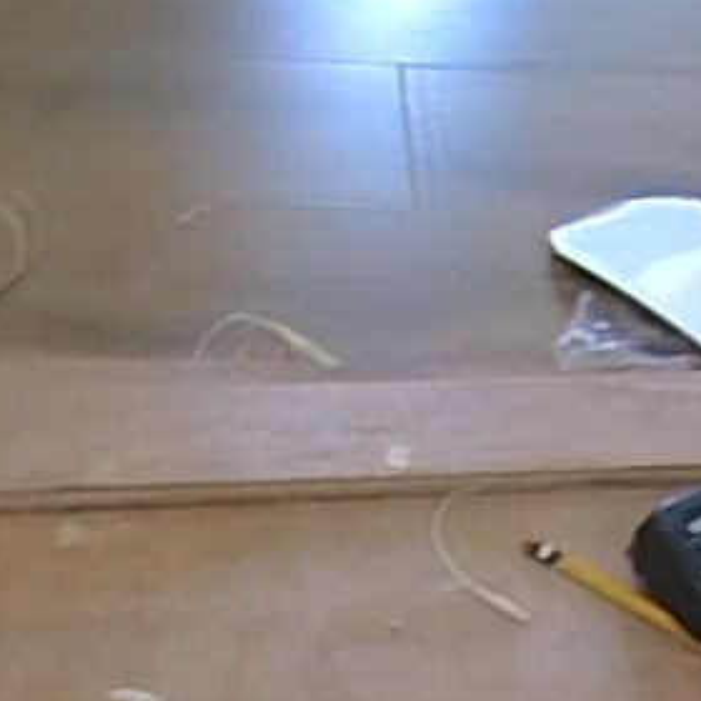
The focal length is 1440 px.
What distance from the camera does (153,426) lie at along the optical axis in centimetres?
88.1

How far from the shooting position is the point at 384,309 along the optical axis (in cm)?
104.3

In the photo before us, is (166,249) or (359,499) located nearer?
(359,499)

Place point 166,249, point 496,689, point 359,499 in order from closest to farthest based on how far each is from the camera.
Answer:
point 496,689
point 359,499
point 166,249

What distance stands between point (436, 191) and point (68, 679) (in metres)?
0.557

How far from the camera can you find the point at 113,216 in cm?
106.8

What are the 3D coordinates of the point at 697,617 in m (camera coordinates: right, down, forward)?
(0.195, 0.152, 0.831)

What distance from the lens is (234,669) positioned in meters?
0.769

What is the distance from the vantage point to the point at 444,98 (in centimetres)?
128.4

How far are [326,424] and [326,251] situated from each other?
0.224m

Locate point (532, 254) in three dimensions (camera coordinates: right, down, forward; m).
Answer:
(0.134, -0.070, 1.117)

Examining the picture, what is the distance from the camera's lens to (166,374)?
0.940 m

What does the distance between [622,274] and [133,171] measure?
1.217 feet

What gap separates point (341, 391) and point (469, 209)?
269 millimetres

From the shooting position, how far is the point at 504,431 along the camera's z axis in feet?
3.008

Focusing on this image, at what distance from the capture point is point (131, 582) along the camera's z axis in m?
0.816

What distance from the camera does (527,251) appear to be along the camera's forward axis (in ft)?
3.664

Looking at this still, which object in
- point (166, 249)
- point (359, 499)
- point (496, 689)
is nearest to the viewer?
point (496, 689)

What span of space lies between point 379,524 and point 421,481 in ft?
0.127

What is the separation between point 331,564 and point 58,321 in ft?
0.977

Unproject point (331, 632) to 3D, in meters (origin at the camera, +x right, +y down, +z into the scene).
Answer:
(-0.010, 0.156, 0.792)

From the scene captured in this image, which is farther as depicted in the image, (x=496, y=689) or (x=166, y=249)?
(x=166, y=249)
